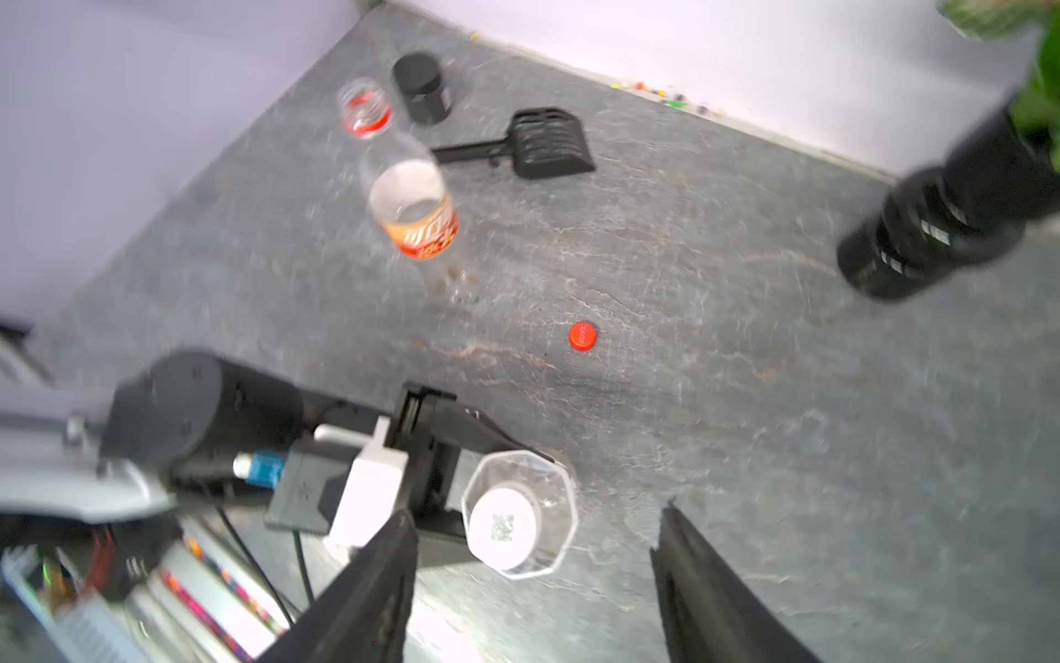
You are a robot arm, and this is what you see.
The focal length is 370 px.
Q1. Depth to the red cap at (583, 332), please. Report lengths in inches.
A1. Looks like 16.2 inches.

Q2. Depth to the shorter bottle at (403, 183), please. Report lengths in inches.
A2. Looks like 10.7 inches.

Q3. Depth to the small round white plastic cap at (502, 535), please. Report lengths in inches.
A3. Looks like 6.2 inches.

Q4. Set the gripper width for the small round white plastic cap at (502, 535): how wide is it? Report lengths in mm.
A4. Probably around 29 millimeters.

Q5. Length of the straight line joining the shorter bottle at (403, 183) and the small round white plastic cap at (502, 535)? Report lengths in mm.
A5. I'd say 228 millimeters.

